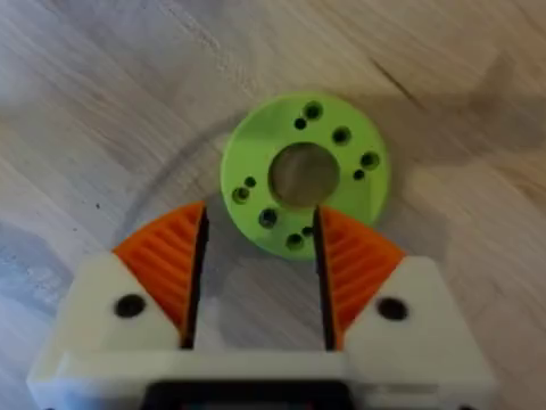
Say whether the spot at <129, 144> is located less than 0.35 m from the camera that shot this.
yes
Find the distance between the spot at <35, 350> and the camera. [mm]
264 mm
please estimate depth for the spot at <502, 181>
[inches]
9.3 in
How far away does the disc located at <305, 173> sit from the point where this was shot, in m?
0.234 m
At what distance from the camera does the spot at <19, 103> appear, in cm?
23.8 cm
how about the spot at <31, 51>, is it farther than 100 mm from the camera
yes
